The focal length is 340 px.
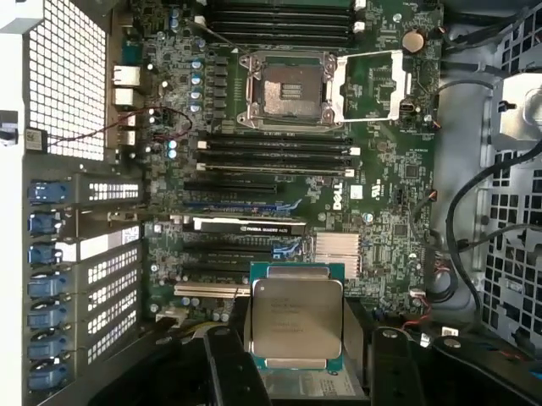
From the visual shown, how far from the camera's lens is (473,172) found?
13.55 inches

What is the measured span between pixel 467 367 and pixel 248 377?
0.06m

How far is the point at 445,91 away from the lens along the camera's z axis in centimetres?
33.8

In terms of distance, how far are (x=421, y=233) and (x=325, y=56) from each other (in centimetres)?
19.8

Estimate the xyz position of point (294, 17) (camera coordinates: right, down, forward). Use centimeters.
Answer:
(2.2, -18.2, 31.8)

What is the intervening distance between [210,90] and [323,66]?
112mm

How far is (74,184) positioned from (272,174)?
0.17 metres

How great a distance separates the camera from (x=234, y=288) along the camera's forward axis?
32.4 centimetres

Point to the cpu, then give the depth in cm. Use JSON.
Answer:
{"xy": [296, 317], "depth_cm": 15.7}

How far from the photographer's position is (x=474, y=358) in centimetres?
9.8

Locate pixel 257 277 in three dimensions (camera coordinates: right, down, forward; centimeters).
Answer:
(-0.7, 3.3, 16.0)

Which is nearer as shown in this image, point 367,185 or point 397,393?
point 397,393

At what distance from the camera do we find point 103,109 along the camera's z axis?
0.950ft

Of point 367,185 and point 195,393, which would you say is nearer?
point 195,393

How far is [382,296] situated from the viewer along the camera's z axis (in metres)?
0.34

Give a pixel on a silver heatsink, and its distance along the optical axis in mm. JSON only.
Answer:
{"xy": [337, 255], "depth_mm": 327}

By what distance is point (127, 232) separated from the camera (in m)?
0.30

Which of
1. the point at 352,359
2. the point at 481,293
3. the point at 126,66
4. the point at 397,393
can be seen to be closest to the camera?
the point at 397,393

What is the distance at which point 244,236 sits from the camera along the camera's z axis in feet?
1.09
